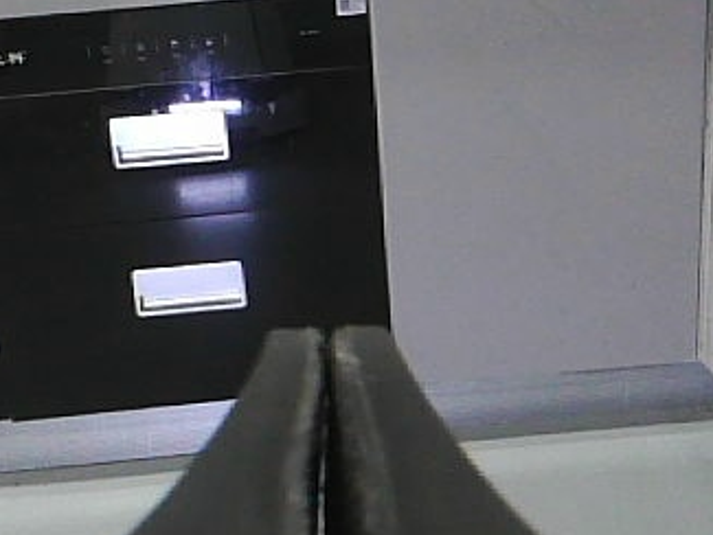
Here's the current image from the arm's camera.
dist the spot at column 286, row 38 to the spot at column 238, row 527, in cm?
The distance is about 141.9 centimeters.

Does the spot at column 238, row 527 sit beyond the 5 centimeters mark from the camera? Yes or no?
Yes

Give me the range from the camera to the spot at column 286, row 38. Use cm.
Estimated at 145.7 centimeters.

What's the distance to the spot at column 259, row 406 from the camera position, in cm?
9.8 centimeters.

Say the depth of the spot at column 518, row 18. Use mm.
1453 millimeters or so.

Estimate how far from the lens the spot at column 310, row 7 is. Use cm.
144.0 centimeters from the camera.

